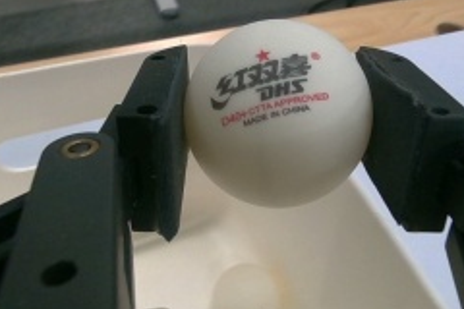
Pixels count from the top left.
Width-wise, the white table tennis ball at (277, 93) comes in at 4.4 centimetres.
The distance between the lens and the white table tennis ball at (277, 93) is 9.2 centimetres.
